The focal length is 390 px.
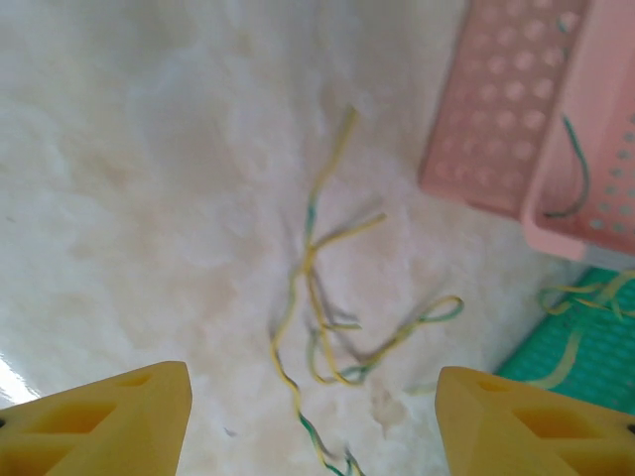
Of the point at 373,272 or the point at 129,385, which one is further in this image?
the point at 373,272

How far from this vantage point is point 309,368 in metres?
0.25

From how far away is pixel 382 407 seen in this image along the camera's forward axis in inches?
11.53

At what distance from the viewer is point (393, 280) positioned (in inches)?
10.41

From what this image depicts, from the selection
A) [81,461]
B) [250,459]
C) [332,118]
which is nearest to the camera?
[81,461]

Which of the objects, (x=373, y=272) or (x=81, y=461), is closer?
(x=81, y=461)

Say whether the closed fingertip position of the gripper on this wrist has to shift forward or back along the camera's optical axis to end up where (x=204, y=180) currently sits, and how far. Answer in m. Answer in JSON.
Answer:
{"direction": "forward", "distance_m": 0.094}

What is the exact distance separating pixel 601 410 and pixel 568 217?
32.4cm

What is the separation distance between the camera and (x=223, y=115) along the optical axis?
185 millimetres

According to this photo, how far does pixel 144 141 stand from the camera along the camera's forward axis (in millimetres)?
171

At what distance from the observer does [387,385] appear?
0.29m

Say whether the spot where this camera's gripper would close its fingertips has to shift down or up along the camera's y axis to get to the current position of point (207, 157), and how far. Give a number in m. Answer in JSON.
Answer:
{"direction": "up", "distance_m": 0.074}

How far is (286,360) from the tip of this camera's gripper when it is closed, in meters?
0.15

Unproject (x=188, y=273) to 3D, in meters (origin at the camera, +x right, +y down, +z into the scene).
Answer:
(-0.062, 0.016, 0.196)

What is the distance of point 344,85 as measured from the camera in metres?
0.21

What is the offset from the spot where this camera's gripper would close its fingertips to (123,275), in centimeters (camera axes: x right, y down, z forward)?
(-8.8, -1.8, 8.7)

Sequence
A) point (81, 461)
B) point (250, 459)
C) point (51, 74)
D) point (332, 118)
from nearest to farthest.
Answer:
point (81, 461) < point (51, 74) < point (332, 118) < point (250, 459)

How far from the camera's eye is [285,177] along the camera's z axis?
0.21 m

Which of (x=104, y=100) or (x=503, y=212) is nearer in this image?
(x=104, y=100)

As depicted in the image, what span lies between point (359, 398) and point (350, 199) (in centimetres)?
14.5

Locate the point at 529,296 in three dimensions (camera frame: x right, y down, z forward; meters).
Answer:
(0.197, 0.049, 0.350)

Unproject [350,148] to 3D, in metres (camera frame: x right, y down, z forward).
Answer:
(0.023, -0.053, 0.222)

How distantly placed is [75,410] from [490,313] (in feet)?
1.06

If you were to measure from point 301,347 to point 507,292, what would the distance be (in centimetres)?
19.7

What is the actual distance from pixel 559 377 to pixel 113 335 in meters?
0.33

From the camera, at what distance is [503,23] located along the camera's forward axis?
205 mm
